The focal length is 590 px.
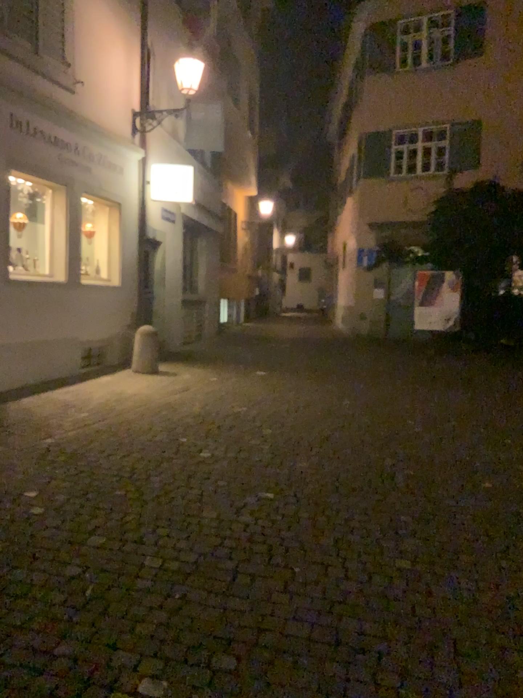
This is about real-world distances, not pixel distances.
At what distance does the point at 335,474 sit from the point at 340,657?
2173mm

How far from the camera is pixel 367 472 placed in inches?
184

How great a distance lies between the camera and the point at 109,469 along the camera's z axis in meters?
4.27

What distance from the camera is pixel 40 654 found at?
228 centimetres

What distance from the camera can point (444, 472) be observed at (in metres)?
4.82

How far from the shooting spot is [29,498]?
3672mm

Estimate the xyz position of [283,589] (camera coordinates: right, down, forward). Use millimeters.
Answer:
(112, 1215, 2873)

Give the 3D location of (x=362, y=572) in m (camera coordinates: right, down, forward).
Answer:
(0.54, 1.22, 3.08)

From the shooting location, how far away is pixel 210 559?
10.2ft

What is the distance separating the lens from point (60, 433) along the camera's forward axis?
16.2 feet

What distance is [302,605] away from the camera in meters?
2.74

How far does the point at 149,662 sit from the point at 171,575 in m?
0.64

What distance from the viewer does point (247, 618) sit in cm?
261

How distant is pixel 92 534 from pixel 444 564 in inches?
77.2

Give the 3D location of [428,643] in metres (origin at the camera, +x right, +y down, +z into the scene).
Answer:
(0.72, 1.31, 2.53)
